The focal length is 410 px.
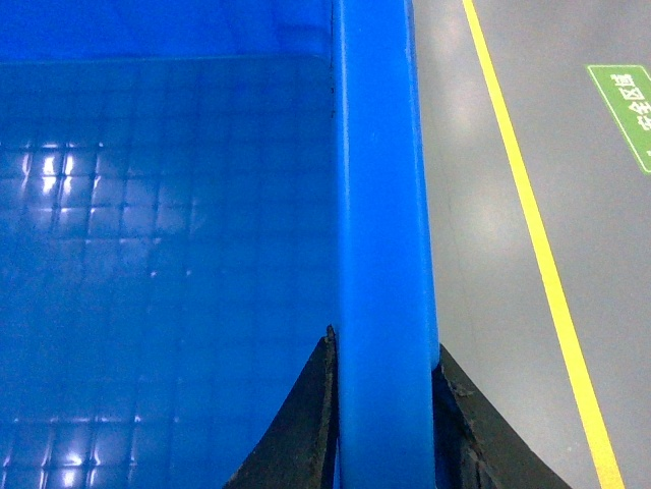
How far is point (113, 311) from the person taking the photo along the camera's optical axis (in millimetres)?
231

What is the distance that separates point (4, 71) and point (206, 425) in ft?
0.866

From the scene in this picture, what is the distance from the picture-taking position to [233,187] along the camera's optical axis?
0.247 m

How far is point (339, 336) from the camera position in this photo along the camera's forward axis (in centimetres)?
7.5

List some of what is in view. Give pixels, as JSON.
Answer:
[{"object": "green floor sign", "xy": [626, 113]}]

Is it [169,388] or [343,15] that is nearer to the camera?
[343,15]

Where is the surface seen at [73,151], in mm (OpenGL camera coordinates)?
(-165, 64, -257)

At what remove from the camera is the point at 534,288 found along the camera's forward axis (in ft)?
4.050

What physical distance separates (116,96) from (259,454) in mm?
275

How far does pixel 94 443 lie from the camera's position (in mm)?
213

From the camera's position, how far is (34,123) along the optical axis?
262 millimetres

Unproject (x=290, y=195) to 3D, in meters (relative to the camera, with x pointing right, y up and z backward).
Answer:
(-0.026, 0.034, -0.247)

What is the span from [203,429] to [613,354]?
130.7cm

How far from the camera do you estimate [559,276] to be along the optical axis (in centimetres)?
125.5

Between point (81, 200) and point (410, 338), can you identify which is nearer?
point (410, 338)

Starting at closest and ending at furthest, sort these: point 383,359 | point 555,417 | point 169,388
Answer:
point 383,359
point 169,388
point 555,417

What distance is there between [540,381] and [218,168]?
3.830ft

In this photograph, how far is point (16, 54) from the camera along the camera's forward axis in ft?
0.853
